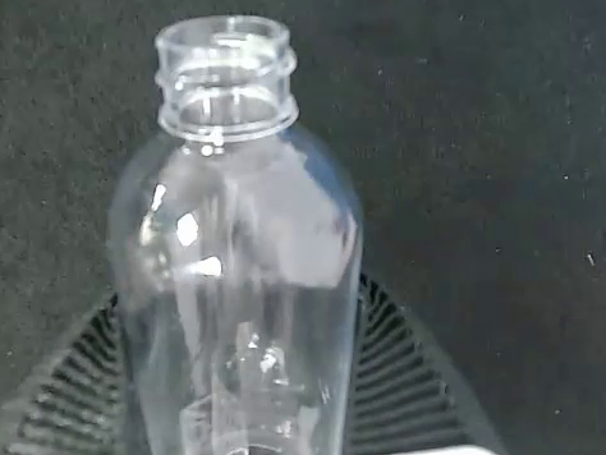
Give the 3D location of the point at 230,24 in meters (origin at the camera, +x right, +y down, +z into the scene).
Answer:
(-0.023, -0.066, 0.185)

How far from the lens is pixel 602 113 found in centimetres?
20.3

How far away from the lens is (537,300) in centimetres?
19.8

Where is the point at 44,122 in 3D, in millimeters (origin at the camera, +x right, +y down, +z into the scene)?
(-84, -34, 182)

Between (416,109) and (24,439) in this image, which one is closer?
(24,439)

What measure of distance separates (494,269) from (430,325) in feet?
0.093

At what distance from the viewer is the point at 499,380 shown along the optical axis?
0.640 ft

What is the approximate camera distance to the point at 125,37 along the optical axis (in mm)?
186

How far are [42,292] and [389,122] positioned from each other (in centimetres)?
12.5

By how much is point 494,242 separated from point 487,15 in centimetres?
7.7

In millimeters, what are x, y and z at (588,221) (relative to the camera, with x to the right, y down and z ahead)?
(95, -2, 201)

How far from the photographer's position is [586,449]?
19.7 centimetres

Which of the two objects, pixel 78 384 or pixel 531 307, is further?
pixel 531 307

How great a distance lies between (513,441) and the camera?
0.194 m

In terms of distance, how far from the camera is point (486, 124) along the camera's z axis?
0.199 meters

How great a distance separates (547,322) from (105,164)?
0.504 ft

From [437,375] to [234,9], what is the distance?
0.465 ft

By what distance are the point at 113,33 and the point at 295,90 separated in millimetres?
63

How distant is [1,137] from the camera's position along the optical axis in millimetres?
180

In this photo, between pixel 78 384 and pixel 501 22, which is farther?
pixel 501 22

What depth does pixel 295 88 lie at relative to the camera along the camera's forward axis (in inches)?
7.59
